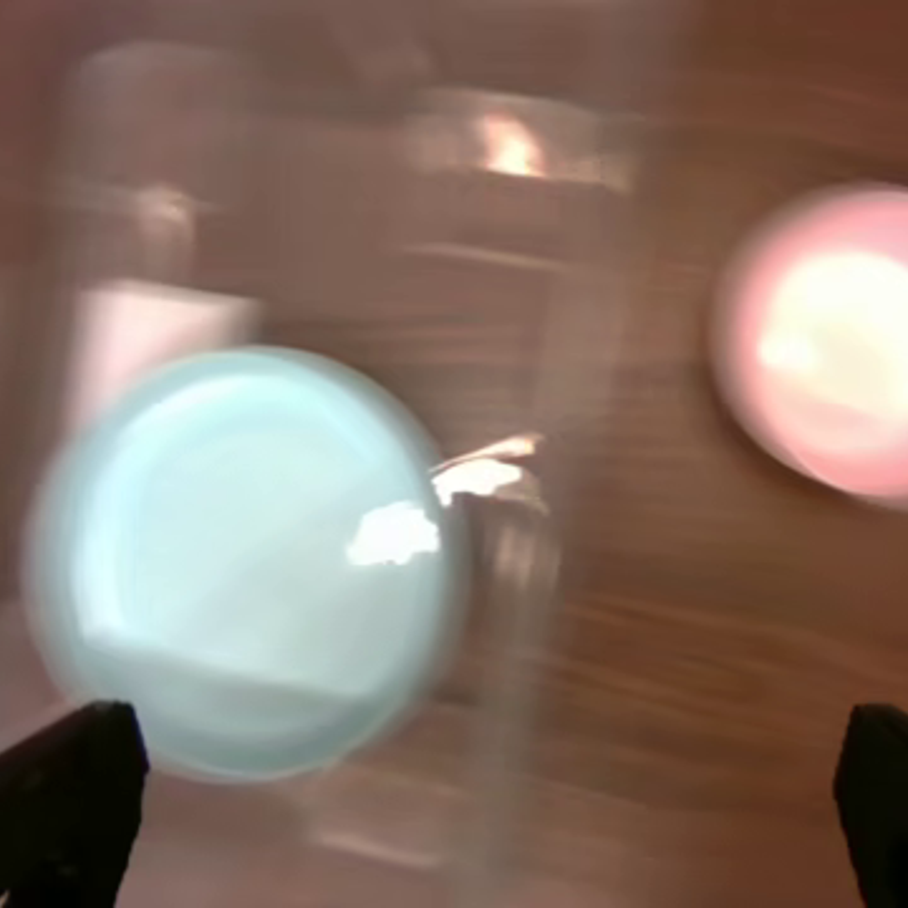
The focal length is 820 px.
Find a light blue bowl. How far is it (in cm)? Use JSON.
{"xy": [250, 546], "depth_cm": 36.9}
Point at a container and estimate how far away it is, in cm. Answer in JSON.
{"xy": [346, 162], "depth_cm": 39.2}
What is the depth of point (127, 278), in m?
0.402
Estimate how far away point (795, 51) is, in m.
0.376
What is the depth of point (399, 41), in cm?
38.7
